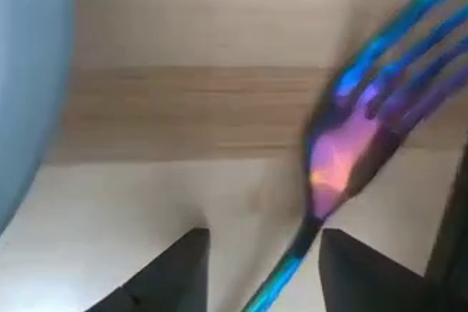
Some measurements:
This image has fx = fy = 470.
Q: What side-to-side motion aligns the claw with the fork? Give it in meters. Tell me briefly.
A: Around 0.027 m to the right.
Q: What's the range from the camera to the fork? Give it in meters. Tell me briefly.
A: Maybe 0.107 m.
